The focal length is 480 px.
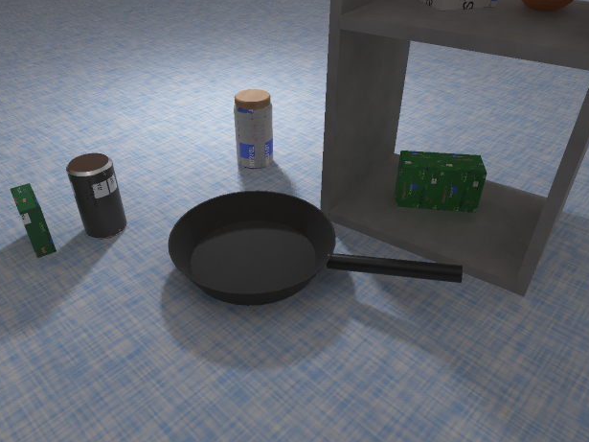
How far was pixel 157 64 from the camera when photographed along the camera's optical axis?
1443 mm

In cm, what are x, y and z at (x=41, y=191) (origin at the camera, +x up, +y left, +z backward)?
(5.4, 46.3, -87.0)

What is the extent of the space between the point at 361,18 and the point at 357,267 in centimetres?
31.5

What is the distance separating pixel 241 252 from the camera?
2.388 feet

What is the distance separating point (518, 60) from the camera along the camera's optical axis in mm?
1469

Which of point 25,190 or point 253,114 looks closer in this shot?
point 25,190

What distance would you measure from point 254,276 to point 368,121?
12.71 inches

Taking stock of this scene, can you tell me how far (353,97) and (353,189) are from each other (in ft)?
0.589

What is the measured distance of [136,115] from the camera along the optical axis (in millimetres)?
1143

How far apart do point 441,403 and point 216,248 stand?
378mm

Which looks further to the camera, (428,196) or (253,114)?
(253,114)

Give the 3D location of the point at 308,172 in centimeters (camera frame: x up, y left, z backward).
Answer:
(9.4, -2.7, -93.2)

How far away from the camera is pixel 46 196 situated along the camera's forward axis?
2.811 ft

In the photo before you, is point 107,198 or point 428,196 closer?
point 107,198

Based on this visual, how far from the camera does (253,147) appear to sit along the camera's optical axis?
90.5 cm

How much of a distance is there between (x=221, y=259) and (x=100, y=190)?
0.678 feet

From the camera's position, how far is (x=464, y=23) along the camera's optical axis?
1.911 feet

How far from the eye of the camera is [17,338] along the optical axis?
0.593 meters

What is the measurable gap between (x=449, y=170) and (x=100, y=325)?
1.814 ft

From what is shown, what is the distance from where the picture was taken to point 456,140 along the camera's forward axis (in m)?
1.043

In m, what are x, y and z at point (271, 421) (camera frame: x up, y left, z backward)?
(-0.211, 0.025, -0.509)
